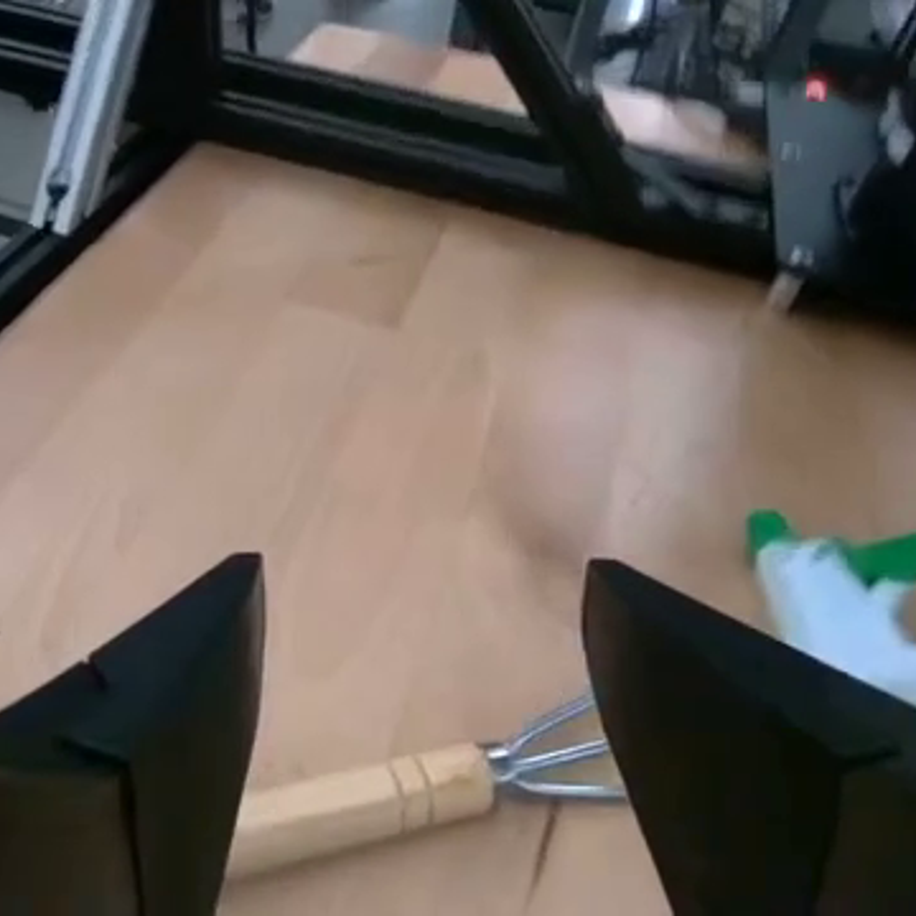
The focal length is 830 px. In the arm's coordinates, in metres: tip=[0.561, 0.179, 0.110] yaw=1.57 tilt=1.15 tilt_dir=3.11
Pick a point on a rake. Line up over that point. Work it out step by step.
Rake: pixel (398, 790)
Going straight down, the gripper lands at: (360, 890)
Gap right in the picture ≈ 0.008 m
Gap up in the picture ≈ 0.018 m
Picture right, in the arm's axes = (cos(yaw), sin(yaw)) = (cos(1.57), sin(1.57)) = (0.001, 1.000)
Picture up, in the arm's axes = (-sin(yaw), cos(yaw)) = (-1.000, 0.001)
Move = gap right * picture right + gap up * picture up = 0.008 * (0.001, 1.000) + 0.018 * (-1.000, 0.001) = (-0.018, 0.008) m
Target = tip + move = (0.561, 0.179) + (-0.018, 0.008) = (0.543, 0.187) m
Distance to move = sqrt((-0.018)^2 + 0.008^2) = 0.01970 m
Lined up before the move (within 0.02 m)? 0.01970 < 0.02, so yes
